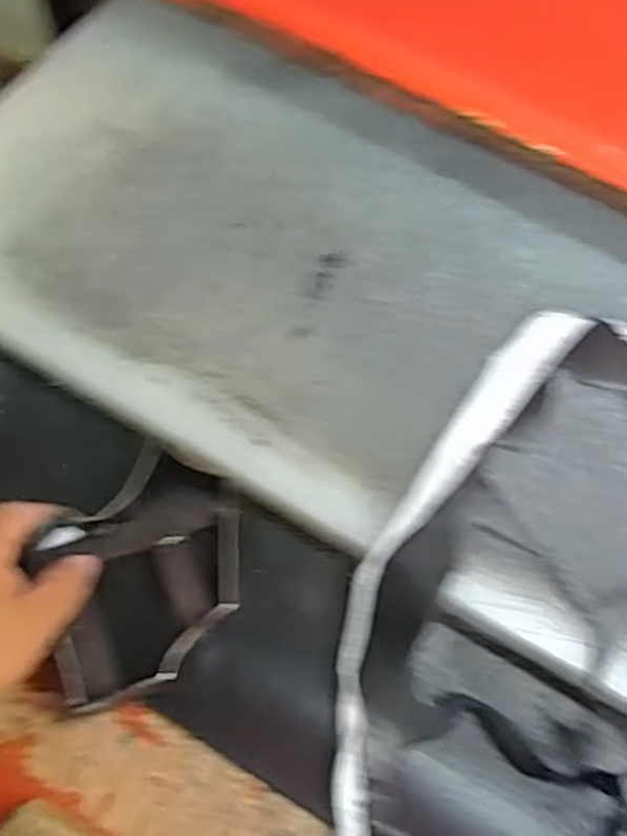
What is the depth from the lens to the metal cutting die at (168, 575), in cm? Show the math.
Edges: (54, 664), (239, 510)
Physical size parallel to the image plane ≈ 13.9 cm
Apparent size = √((239 − 54)² + (664 − 510)²) = 241 px
Focal length ≈ 730 px
Depth = focal length × physical size ÷ apparent size = 730 × 13.9 ÷ 241 = 42.1 cm
